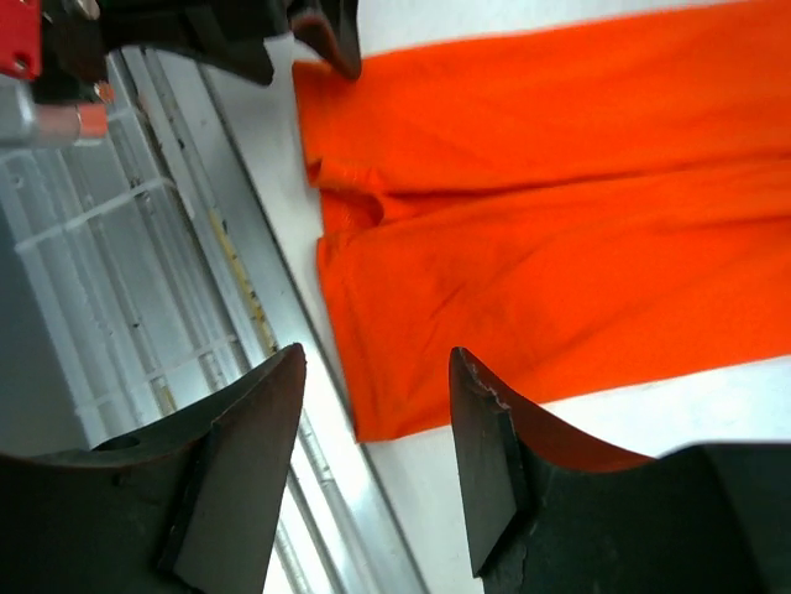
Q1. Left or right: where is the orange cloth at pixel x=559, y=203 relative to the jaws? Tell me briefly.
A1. Right, that's it.

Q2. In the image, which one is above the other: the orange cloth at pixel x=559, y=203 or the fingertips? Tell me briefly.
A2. The orange cloth at pixel x=559, y=203 appears above the fingertips in the image.

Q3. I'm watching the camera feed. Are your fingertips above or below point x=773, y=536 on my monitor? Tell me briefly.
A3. The fingertips appear above point x=773, y=536 in the picture.

